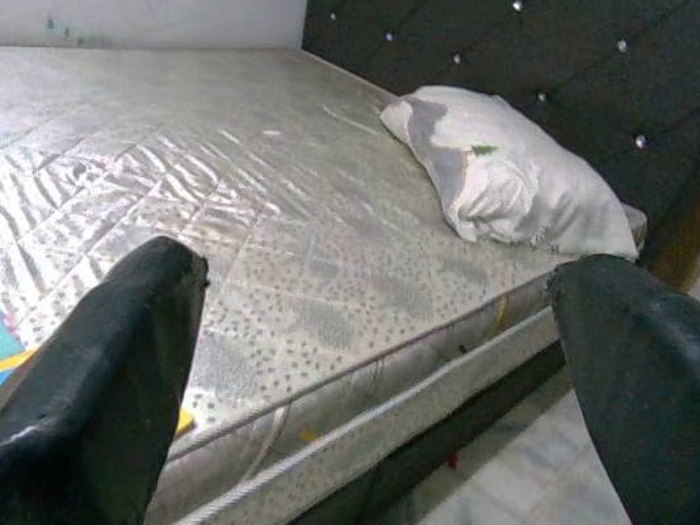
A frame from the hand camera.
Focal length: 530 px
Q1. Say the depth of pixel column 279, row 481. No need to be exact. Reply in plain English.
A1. Roughly 568 millimetres.

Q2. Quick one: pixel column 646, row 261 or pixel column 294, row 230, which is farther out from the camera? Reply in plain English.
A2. pixel column 646, row 261

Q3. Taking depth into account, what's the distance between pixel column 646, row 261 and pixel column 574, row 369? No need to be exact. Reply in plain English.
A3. 1361 millimetres or so.

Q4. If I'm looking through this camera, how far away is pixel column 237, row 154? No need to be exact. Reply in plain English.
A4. About 1035 millimetres from the camera.

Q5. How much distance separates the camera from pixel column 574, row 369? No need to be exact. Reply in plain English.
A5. That's 100 millimetres.

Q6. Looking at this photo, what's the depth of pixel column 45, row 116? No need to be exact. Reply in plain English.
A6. About 1003 millimetres from the camera.

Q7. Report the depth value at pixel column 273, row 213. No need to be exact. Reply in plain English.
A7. 871 millimetres from the camera.

